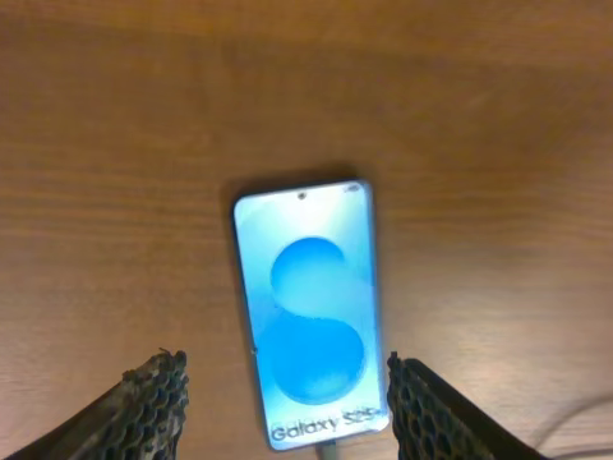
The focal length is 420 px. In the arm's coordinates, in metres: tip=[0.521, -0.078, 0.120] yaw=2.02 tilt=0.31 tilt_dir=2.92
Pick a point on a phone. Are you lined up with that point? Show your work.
Phone: at (304, 225)
Spot straight below the gripper: (247, 249)
Error right in the picture ≈ 0.029 m
Error up in the picture ≈ 0.012 m
Picture right, in the arm's axes = (cos(yaw), sin(yaw)) = (cos(2.02), sin(2.02)) = (-0.434, 0.901)
Picture up, in the arm's axes = (-sin(yaw), cos(yaw)) = (-0.901, -0.434)
Move = error right · picture right + error up · picture up = 0.029 · (-0.434, 0.901) + 0.012 · (-0.901, -0.434) = (-0.023, 0.021) m
New position = tip + move = (0.521, -0.078) + (-0.023, 0.021) = (0.498, -0.057) m
Length of the move = √((-0.023)² + 0.021²) = 0.031 m
Lined up (within 0.02 m)? 0.031 ≥ 0.02, so no
